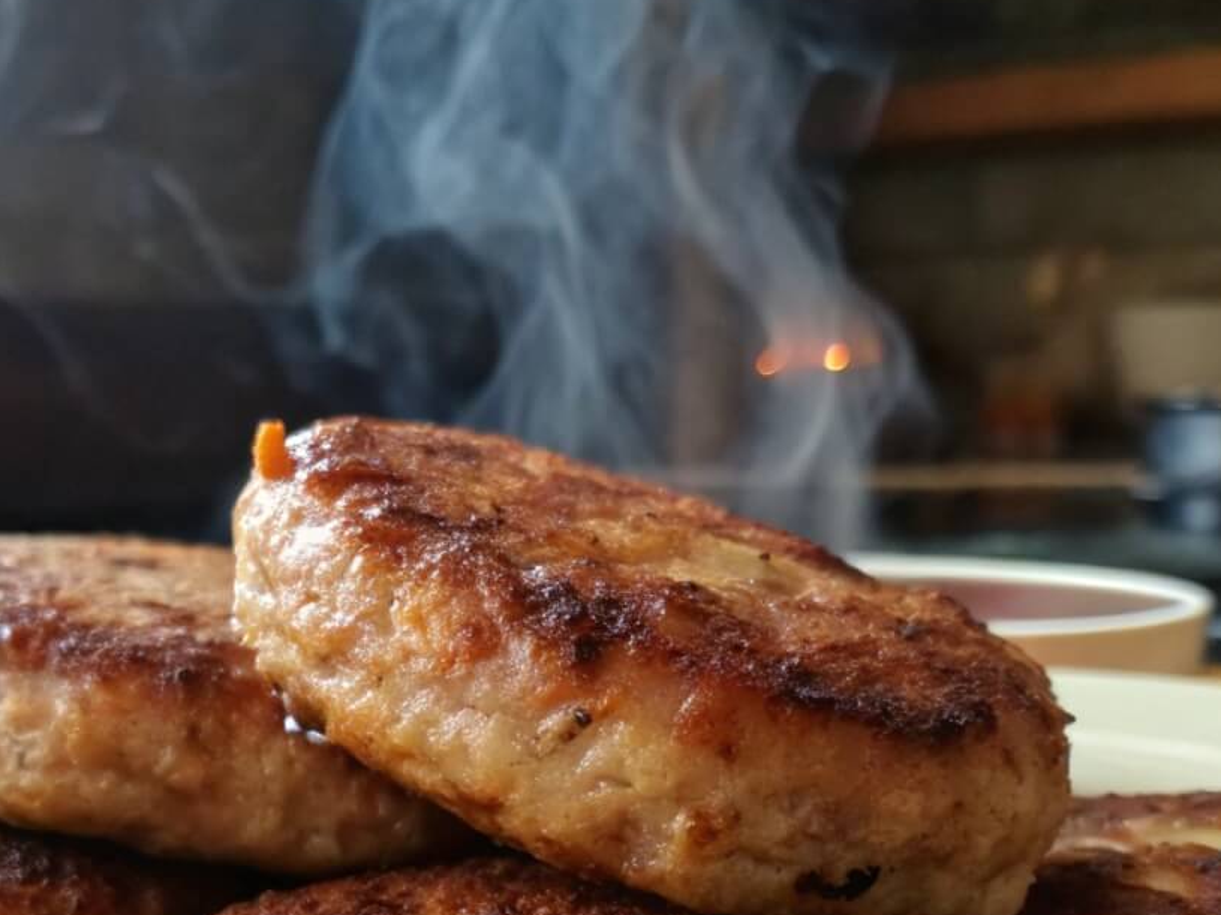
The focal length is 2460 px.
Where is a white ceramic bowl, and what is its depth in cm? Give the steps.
Position in the image: (1070, 610)
Opposite edges: (856, 563), (1205, 637)
Apparent span = √((1205 − 856)² + (637 − 563)²) = 357 px
True span ≈ 5.4 cm
Distance from the camera = focal length × true span ÷ apparent span = 2460 × 5.4 ÷ 357 = 37.2 cm
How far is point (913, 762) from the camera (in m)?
0.198
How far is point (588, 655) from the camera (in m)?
0.198
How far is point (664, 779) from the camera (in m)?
0.194
